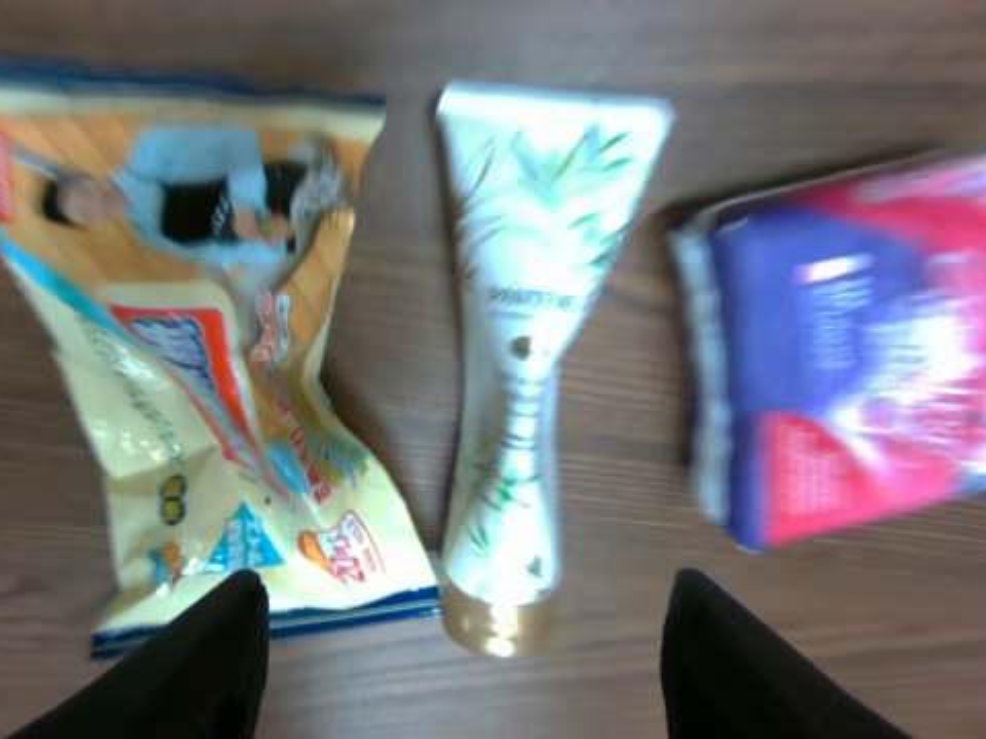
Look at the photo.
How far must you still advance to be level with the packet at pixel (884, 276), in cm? That'd be 13.8 centimetres.
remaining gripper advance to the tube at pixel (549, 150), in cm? 16.5 centimetres along the approach axis.
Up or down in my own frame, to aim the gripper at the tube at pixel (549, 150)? Move the gripper up.
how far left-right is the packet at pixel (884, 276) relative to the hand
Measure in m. Just about 0.141 metres right.
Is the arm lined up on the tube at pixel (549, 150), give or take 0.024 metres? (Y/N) N.
